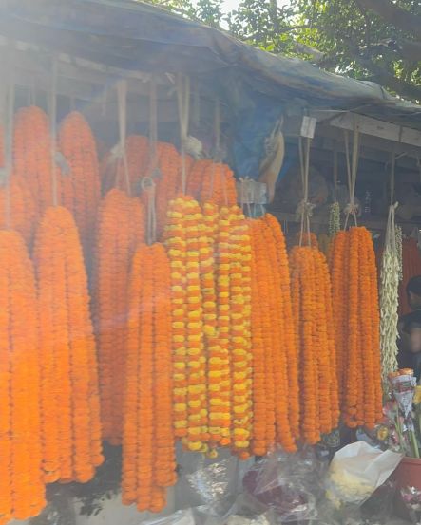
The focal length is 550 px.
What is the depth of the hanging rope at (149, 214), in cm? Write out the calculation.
Edge pixels: (148, 176), (149, 244)
Real size ≈ 28.4 cm
Size in the image = √((149 - 148)² + (244 - 176)²) = 68 px
Distance = focal length × real size / size in the image = 550 × 28.4 / 68 = 229.7 cm
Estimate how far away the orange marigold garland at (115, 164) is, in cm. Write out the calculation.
Edge pixels: (130, 135), (130, 190)
Real size ≈ 24.4 cm
Size in the image = 190 - 135 = 55 px
Distance = focal length × real size / size in the image = 550 × 24.4 / 55 = 244.0 cm
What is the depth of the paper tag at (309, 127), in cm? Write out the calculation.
Edge pixels: (310, 116), (306, 138)
Real size ≈ 11.1 cm
Size in the image = √((310 - 306)² + (138 - 116)²) = 22 px
Distance = focal length × real size / size in the image = 550 × 11.1 / 22 = 277.5 cm
